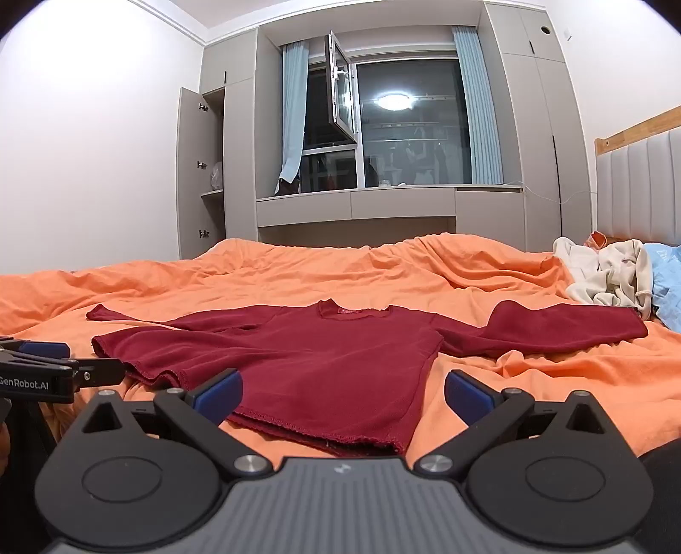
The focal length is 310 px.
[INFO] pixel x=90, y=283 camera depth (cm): 73.6
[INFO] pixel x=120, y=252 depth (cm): 162.2
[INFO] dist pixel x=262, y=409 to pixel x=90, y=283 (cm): 89.3
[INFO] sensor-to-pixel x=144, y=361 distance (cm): 28.2
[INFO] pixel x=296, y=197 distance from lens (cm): 211.6
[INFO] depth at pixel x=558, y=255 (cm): 90.8
